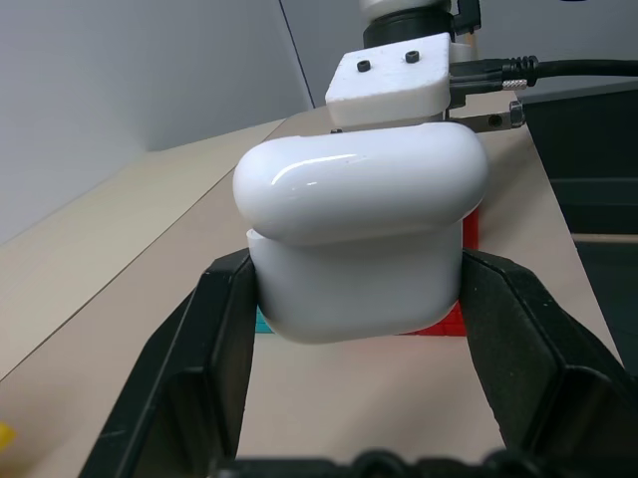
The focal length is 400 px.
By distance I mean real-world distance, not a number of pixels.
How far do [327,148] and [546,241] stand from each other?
0.202 metres

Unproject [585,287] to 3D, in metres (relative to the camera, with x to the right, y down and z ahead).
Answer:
(0.129, 0.022, 0.188)

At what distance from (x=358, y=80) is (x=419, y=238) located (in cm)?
9.2

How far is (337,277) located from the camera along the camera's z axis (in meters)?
0.086

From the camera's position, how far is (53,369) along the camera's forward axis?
0.890ft

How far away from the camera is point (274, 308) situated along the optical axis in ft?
0.295

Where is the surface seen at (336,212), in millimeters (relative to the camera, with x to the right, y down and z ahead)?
(3, -5, 71)

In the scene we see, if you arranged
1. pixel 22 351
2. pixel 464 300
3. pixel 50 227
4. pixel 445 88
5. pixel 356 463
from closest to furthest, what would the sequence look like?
1. pixel 356 463
2. pixel 464 300
3. pixel 445 88
4. pixel 22 351
5. pixel 50 227

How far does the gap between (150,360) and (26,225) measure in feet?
2.442

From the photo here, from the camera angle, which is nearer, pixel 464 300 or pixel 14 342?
pixel 464 300

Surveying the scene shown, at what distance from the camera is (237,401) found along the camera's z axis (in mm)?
74

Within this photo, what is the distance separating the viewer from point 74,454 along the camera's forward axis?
7.83 inches

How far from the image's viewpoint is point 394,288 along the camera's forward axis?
0.087 m

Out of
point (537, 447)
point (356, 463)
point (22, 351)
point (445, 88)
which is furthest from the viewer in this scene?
point (22, 351)

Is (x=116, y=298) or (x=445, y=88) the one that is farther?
(x=116, y=298)

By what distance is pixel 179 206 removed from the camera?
0.490m

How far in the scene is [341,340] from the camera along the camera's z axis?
0.304ft

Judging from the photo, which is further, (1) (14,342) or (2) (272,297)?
(1) (14,342)

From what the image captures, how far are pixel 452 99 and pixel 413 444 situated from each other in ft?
0.433

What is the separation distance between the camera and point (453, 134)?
7.2cm

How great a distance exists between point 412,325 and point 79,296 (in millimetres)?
362

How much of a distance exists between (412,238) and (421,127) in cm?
2.3

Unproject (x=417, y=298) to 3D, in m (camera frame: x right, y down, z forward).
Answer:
(0.022, 0.013, 0.088)
